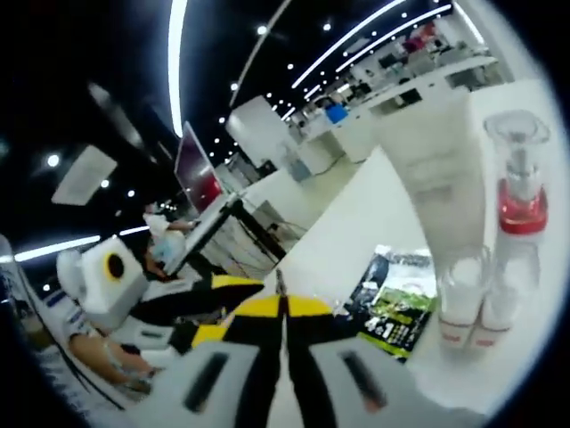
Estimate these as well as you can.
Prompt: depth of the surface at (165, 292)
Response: around 141 millimetres

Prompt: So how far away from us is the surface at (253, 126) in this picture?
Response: around 3768 millimetres

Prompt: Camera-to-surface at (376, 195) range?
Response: around 382 millimetres

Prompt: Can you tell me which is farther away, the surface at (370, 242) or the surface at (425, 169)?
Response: the surface at (370, 242)

